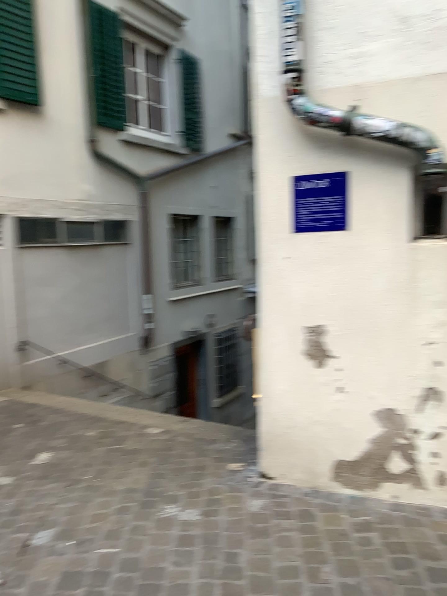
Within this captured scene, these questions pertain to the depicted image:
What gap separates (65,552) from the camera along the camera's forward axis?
6.76 ft

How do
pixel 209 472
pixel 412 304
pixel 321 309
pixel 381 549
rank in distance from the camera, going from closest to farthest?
pixel 381 549
pixel 412 304
pixel 321 309
pixel 209 472

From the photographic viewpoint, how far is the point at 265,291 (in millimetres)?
2609

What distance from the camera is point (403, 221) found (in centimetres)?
231

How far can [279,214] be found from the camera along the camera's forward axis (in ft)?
8.30

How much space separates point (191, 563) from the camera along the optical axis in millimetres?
2004

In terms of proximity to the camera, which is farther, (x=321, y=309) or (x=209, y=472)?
(x=209, y=472)

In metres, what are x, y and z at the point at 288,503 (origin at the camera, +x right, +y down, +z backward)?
(0.32, 1.03, -2.42)

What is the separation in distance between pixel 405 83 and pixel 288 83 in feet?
1.79

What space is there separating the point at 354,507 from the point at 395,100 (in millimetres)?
1918

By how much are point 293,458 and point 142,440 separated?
114 centimetres

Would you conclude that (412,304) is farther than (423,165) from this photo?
Yes

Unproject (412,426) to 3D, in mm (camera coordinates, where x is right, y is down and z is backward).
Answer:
(904, 642, -2373)

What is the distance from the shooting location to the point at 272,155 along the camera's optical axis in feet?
8.23

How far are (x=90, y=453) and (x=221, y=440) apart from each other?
83 cm

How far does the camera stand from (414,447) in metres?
2.38

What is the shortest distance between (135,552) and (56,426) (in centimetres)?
177

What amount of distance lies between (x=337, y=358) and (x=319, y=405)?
263 mm

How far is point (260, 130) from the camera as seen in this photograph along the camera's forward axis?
251 cm

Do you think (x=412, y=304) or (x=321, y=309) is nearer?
(x=412, y=304)

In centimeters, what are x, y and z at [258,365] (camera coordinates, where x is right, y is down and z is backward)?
(19, 40, -268)

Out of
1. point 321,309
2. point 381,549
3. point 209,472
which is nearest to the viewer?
point 381,549

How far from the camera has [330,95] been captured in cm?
239
